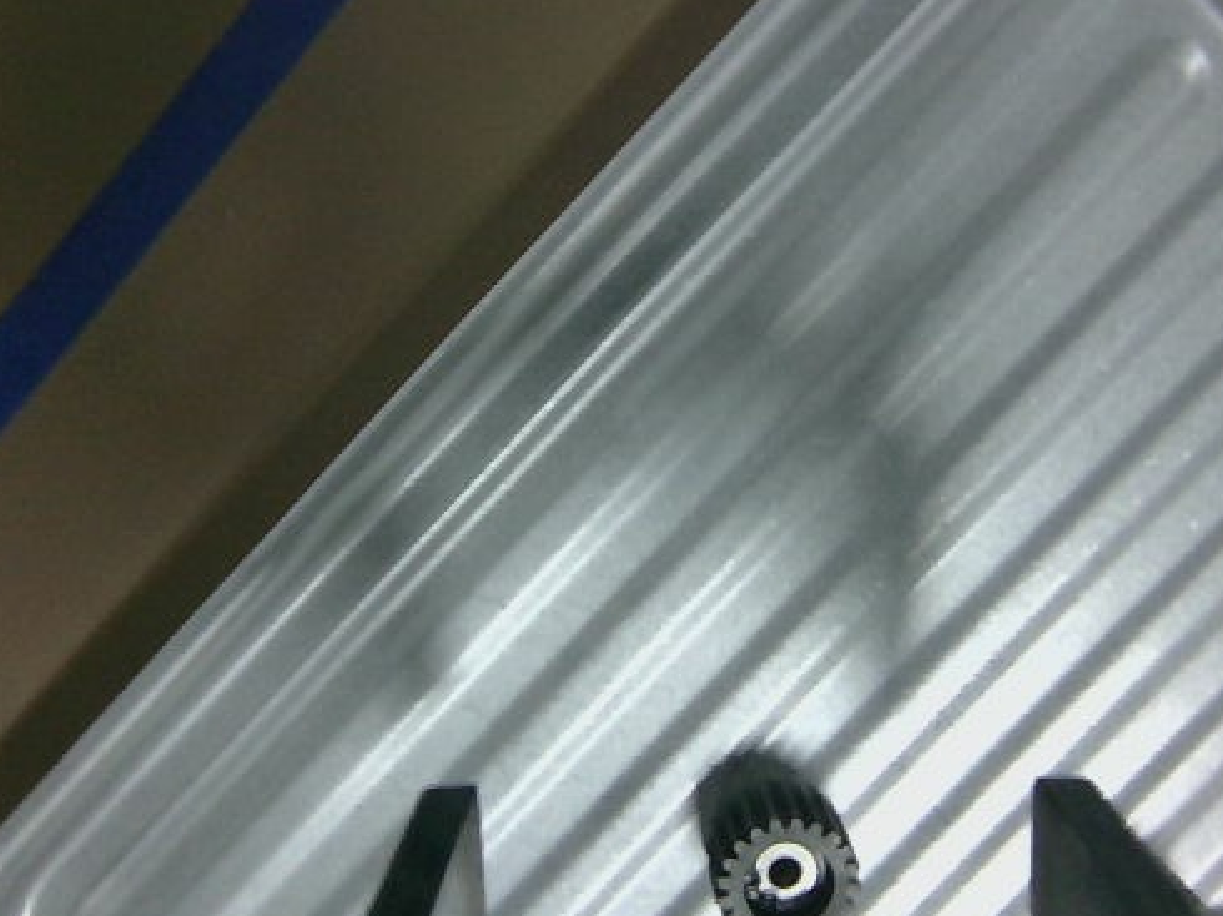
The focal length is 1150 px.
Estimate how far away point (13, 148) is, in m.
0.159
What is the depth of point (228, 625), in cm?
16.5
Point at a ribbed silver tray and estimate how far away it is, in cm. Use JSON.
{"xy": [957, 425], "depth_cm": 16.9}
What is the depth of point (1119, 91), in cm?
16.4
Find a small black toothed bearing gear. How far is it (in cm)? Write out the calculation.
Location: (787, 869)
Opposite edges: (710, 871), (840, 820)
Size in pixels = sqrt((840 - 710)^2 + (871 - 820)^2) = 140 px
Physical size ≈ 2.1 cm
Distance = focal length * physical size / size in pixels = 1150 * 2.1 / 140 = 17.2 cm
